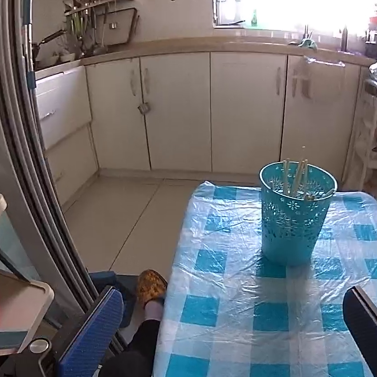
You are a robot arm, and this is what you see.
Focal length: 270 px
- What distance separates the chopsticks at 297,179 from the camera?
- Its depth is about 47.3 cm.
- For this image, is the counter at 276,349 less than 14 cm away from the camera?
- No
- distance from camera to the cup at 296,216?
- I'd estimate 39.5 cm.
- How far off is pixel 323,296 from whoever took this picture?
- The depth is 39.0 cm.
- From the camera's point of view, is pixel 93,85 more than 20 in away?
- Yes
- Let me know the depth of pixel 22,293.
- That's 34.7 cm.
